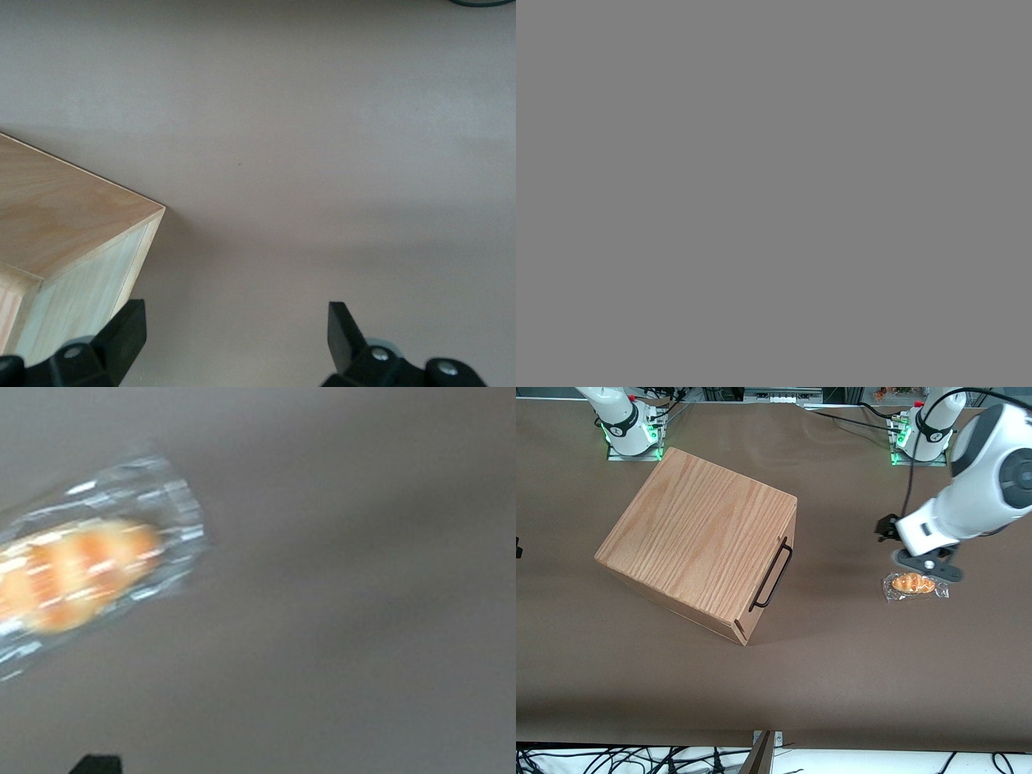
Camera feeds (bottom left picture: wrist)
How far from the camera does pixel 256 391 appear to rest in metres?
0.46

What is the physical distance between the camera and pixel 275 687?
0.52 meters

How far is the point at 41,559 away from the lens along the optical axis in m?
0.49

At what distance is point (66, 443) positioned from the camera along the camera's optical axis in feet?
1.55

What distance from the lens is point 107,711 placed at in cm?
52.8

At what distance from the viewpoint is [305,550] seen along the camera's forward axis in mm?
490

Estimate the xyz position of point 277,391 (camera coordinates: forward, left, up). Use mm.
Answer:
(457, -12, 116)

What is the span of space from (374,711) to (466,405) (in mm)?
219

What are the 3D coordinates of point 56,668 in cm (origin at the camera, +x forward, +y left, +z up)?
(51.7, 12.5, -5.4)

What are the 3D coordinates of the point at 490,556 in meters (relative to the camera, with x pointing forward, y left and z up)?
(0.488, -0.155, 0.015)

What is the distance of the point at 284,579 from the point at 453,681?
0.14 meters

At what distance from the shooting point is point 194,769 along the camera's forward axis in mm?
542

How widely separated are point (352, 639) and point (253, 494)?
0.12 m

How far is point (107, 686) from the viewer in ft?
1.71

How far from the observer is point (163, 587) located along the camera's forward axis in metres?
0.49

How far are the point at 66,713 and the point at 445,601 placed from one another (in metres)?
0.26

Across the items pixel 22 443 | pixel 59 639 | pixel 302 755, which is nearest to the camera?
pixel 22 443

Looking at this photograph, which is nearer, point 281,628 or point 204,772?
point 281,628

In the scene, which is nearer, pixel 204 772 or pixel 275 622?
pixel 275 622

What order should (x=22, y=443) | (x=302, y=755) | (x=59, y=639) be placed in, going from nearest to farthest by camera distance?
(x=22, y=443) < (x=59, y=639) < (x=302, y=755)

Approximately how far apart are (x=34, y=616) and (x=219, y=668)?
0.391 ft

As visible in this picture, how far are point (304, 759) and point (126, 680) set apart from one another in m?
0.13
